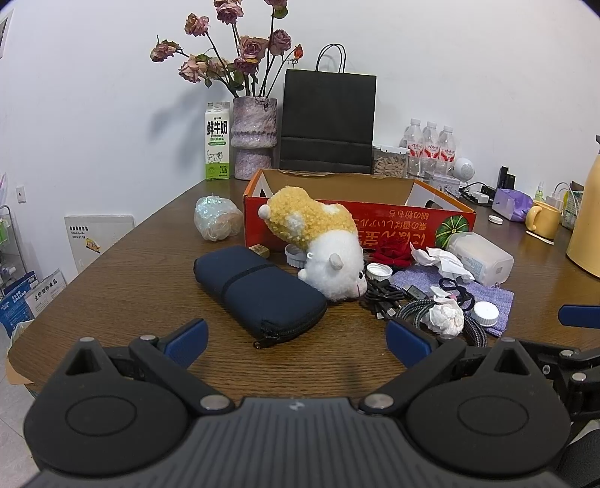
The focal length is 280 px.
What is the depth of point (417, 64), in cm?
70.1
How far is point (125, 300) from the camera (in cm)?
24.9
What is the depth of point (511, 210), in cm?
60.5
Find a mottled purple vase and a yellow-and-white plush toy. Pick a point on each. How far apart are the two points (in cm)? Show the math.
Mottled purple vase: pixel (255, 114), depth ≈ 69.1 cm
Yellow-and-white plush toy: pixel (321, 229), depth ≈ 28.2 cm
Gap across the image ≈ 37.7 cm
Depth gap = 69.1 − 28.2 = 40.9 cm
Straight-line distance = √(gap across the image² + depth gap²) = √(37.7² + 40.9²) = 55.6 cm
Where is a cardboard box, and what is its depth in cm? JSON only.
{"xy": [384, 205], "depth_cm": 33.9}
